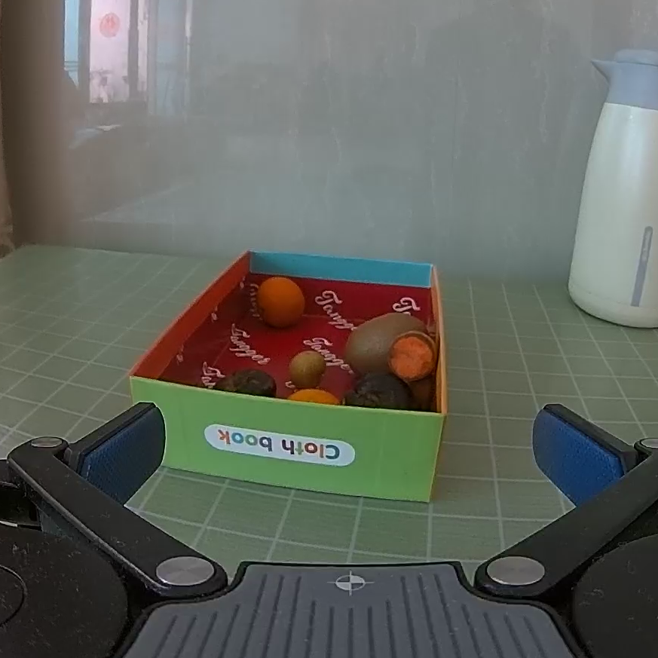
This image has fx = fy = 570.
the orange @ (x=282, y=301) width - 0.038m
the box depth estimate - 0.268m
